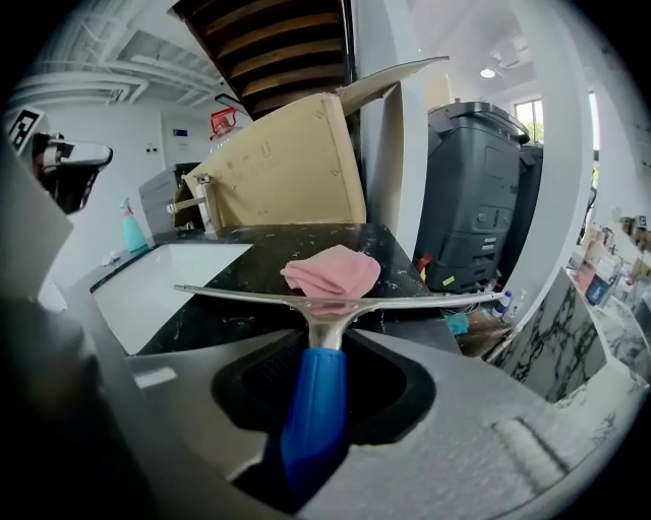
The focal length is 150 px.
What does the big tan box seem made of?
Cardboard.
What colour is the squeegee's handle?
Blue.
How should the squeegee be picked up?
Grip it by the handle.
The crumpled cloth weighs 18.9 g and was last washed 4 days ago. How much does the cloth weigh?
The cloth weighs 18.9 g.
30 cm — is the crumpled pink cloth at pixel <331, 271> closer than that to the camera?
yes
